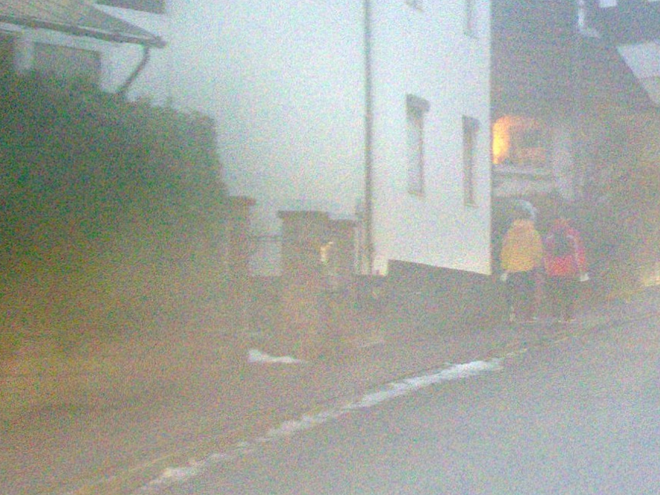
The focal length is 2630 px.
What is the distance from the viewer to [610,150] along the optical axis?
2227 inches

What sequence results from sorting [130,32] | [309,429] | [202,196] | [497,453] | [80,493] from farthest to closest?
1. [130,32]
2. [202,196]
3. [309,429]
4. [497,453]
5. [80,493]

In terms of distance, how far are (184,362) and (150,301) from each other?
2.30 m

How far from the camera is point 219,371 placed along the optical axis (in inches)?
971

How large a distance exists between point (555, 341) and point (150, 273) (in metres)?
13.5

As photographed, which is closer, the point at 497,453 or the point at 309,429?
the point at 497,453

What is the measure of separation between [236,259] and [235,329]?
1309mm

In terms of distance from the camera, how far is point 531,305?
39.5 meters

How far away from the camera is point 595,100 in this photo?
183 ft

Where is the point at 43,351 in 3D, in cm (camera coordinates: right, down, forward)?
(-213, 77, 1965)

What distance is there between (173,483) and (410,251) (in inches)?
736

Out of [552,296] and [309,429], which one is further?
[552,296]

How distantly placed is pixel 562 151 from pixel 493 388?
30.5 meters

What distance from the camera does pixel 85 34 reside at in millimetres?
32379

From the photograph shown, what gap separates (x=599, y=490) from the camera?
15.8 metres

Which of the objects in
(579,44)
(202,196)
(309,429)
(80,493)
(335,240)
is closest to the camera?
(80,493)

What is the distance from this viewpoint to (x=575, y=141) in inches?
2203

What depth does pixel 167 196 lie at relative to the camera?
861 inches

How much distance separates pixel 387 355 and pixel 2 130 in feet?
42.5

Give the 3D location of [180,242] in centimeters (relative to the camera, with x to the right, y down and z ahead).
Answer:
(-126, -4, 2219)

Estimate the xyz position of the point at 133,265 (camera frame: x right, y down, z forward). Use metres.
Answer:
(-1.56, 0.14, 20.90)

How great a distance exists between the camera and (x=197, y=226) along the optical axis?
23.0m

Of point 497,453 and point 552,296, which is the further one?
point 552,296
